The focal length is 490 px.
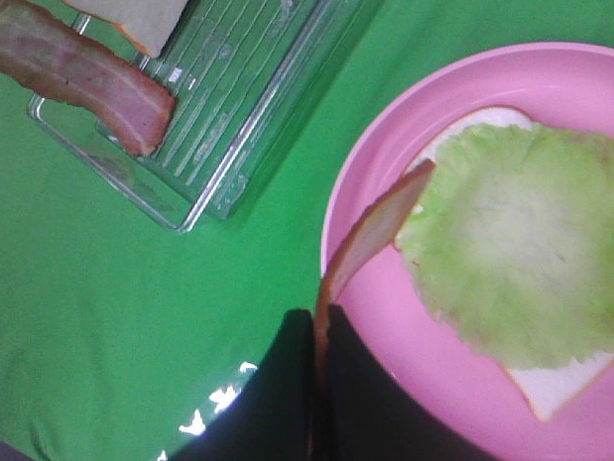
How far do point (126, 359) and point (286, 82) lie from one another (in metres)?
0.21

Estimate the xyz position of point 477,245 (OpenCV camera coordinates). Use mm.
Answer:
(85, 7, 248)

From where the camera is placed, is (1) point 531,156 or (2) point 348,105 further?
(2) point 348,105

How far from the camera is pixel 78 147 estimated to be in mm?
298

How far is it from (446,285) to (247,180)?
0.14 metres

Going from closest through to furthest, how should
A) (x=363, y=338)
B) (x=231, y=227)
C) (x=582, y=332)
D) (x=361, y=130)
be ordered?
(x=582, y=332)
(x=363, y=338)
(x=361, y=130)
(x=231, y=227)

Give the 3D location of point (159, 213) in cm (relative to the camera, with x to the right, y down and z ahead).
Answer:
(-8.2, -0.9, 27.4)

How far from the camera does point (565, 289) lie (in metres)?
0.23

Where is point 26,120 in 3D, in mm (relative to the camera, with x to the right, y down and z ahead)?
(-209, -82, 370)

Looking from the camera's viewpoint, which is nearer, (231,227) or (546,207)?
(546,207)

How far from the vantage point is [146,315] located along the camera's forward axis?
0.33 metres

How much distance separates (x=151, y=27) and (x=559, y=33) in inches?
9.35

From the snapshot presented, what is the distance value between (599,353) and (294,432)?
21.4 cm

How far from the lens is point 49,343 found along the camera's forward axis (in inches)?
14.01

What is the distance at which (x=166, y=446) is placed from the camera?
325 mm

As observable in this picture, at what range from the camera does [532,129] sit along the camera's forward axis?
0.25 m

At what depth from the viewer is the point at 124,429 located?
33.5 centimetres

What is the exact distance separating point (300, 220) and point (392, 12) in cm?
13.6

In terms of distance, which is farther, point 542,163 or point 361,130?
point 361,130

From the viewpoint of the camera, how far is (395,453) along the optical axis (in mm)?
64

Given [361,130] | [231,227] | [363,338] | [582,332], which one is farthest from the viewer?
[231,227]

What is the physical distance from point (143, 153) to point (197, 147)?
3.8 centimetres

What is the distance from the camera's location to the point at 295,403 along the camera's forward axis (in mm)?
79
